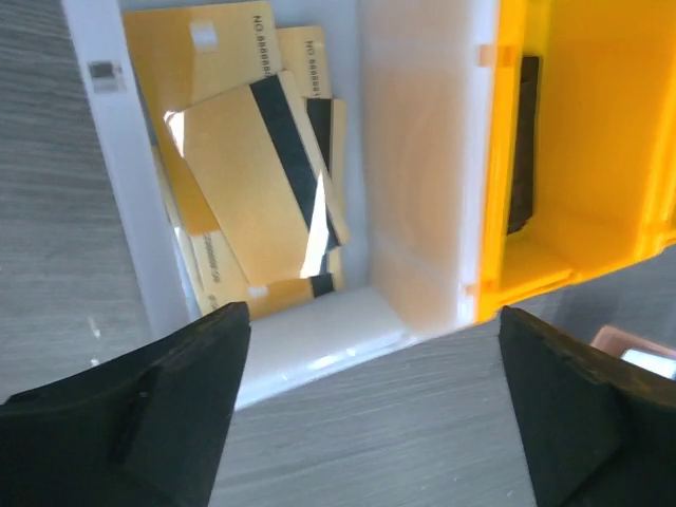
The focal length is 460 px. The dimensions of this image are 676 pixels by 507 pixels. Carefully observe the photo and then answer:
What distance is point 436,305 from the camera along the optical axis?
19.9 centimetres

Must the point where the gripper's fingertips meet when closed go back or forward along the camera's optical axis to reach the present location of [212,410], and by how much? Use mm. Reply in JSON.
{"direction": "back", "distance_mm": 28}

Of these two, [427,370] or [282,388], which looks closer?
[282,388]

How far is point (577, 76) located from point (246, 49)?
176 mm

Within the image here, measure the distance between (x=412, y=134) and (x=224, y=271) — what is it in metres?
0.10

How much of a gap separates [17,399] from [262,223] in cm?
13.7

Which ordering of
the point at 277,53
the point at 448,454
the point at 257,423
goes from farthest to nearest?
the point at 448,454
the point at 257,423
the point at 277,53

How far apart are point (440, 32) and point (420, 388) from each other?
0.23 meters

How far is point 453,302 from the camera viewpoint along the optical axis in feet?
0.61

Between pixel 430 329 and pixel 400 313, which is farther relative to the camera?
pixel 400 313

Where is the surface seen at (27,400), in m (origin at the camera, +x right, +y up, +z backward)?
(-0.049, -0.024, -0.077)

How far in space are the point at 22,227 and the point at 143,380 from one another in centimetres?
12.7

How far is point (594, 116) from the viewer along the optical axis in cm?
23.6

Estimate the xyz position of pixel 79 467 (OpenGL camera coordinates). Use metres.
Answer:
(-0.037, -0.031, -0.070)

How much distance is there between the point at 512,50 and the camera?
0.484 feet

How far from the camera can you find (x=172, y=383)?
99 millimetres

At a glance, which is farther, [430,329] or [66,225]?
[430,329]

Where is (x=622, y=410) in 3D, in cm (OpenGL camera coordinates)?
(4.7, -2.6, -7.0)

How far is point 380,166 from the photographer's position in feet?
0.71

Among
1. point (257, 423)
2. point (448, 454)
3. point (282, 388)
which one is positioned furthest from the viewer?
point (448, 454)

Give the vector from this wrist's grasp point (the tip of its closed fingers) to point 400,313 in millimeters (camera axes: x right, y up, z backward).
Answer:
(22, -12, -82)

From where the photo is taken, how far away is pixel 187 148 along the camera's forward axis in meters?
0.18

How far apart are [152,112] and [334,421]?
0.20 m

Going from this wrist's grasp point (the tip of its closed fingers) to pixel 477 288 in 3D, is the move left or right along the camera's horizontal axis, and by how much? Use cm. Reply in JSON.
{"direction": "right", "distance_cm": 4.7}

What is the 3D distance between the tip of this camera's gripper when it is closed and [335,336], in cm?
7.5

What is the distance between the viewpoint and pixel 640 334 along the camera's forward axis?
0.43 meters

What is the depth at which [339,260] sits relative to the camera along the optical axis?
0.24 m
